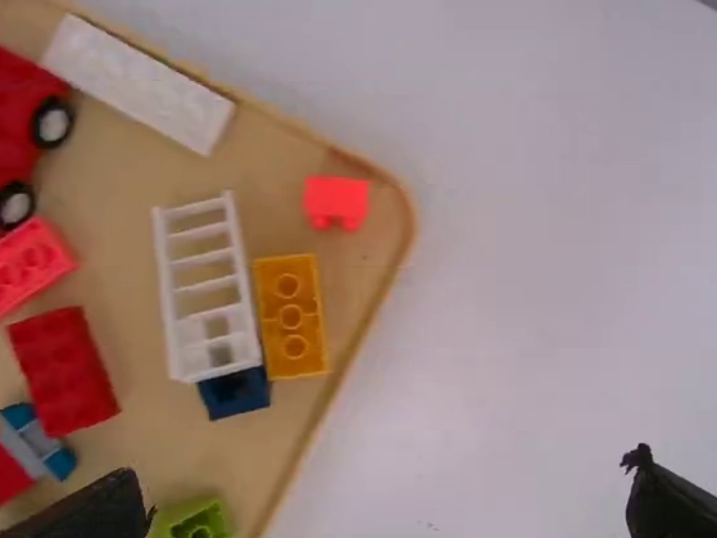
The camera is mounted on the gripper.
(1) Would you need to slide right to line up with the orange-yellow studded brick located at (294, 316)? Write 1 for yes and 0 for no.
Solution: 0
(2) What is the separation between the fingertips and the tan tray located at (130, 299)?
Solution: approx 23.9 centimeters
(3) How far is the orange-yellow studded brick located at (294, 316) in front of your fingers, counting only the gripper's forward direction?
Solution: The orange-yellow studded brick located at (294, 316): 16.9 centimeters.
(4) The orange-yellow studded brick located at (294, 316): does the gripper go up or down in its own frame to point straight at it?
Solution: The gripper should go down.
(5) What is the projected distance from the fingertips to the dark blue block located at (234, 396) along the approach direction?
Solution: About 14.1 centimeters, forward only.
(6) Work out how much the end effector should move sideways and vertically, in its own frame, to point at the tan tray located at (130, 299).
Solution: The in-plane displacement from the gripper axis to the tan tray located at (130, 299) amounts to 14.4 centimeters left and 4.5 centimeters down.
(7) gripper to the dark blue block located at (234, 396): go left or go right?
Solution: Left, no doubt.
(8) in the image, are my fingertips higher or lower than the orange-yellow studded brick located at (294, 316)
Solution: The fingertips are lower in the image.
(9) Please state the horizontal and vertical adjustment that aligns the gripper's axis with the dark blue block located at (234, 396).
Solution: Move the gripper 7.7 centimeters left and 7.9 centimeters down.
